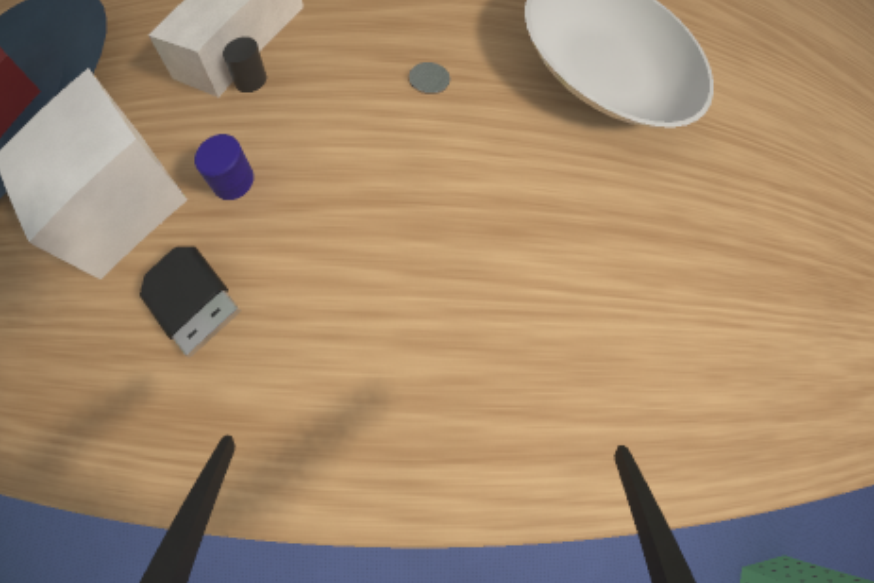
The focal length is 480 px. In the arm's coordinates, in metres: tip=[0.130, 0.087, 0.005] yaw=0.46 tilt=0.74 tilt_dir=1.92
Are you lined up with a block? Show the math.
Block: pixel (227, 16)
Going straight down, the gripper lands at: (407, 434)
Error right in the image ~ -0.098 m
Error up in the image ~ 0.194 m
Image right, in the arm's axes = (cos(yaw), sin(yaw)) = (cos(0.46), sin(0.46)) = (0.896, 0.444)
Image up, in the arm's axes = (-sin(yaw), cos(yaw)) = (-0.444, 0.896)
Move = error right * image right + error up * image up = -0.098 * (0.896, 0.444) + 0.194 * (-0.444, 0.896) = (-0.174, 0.130) m
Goal = tip + move = (0.130, 0.087) + (-0.174, 0.130) = (-0.044, 0.217) m
Distance to move = sqrt((-0.174)**2 + 0.130**2) = 0.217 m
Lined up (within 0.02 m)? 0.217 >= 0.02, so no
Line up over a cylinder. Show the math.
Cylinder: pixel (223, 166)
Going straight down, the gripper lands at: (407, 434)
Error right in the image ~ -0.084 m
Error up in the image ~ 0.110 m
Image right, in the arm's axes = (cos(yaw), sin(yaw)) = (cos(0.46), sin(0.46)) = (0.896, 0.444)
Image up, in the arm's axes = (-sin(yaw), cos(yaw)) = (-0.444, 0.896)
Move = error right * image right + error up * image up = -0.084 * (0.896, 0.444) + 0.110 * (-0.444, 0.896) = (-0.124, 0.061) m
Goal = tip + move = (0.130, 0.087) + (-0.124, 0.061) = (0.006, 0.148) m
Distance to move = sqrt((-0.124)**2 + 0.061**2) = 0.138 m
Lined up already (within 0.02 m)? 0.138 >= 0.02, so no
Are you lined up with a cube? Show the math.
Cube: pixel (85, 180)
Going straight down, the gripper lands at: (407, 434)
Error right in the image ~ -0.132 m
Error up in the image ~ 0.091 m
Image right, in the arm's axes = (cos(yaw), sin(yaw)) = (cos(0.46), sin(0.46)) = (0.896, 0.444)
Image up, in the arm's axes = (-sin(yaw), cos(yaw)) = (-0.444, 0.896)
Move = error right * image right + error up * image up = -0.132 * (0.896, 0.444) + 0.091 * (-0.444, 0.896) = (-0.159, 0.023) m
Goal = tip + move = (0.130, 0.087) + (-0.159, 0.023) = (-0.029, 0.110) m
Distance to move = sqrt((-0.159)**2 + 0.023**2) = 0.161 m
Lined up (within 0.02 m)? 0.161 >= 0.02, so no
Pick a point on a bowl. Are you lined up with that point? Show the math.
Bowl: pixel (620, 49)
Going straight down, the gripper lands at: (407, 434)
Error right in the image ~ 0.123 m
Error up in the image ~ 0.229 m
Image right, in the arm's axes = (cos(yaw), sin(yaw)) = (cos(0.46), sin(0.46)) = (0.896, 0.444)
Image up, in the arm's axes = (-sin(yaw), cos(yaw)) = (-0.444, 0.896)
Move = error right * image right + error up * image up = 0.123 * (0.896, 0.444) + 0.229 * (-0.444, 0.896) = (0.009, 0.260) m
Goal = tip + move = (0.130, 0.087) + (0.009, 0.260) = (0.139, 0.347) m
Distance to move = sqrt(0.009**2 + 0.260**2) = 0.260 m
Lined up (within 0.02 m)? 0.260 >= 0.02, so no
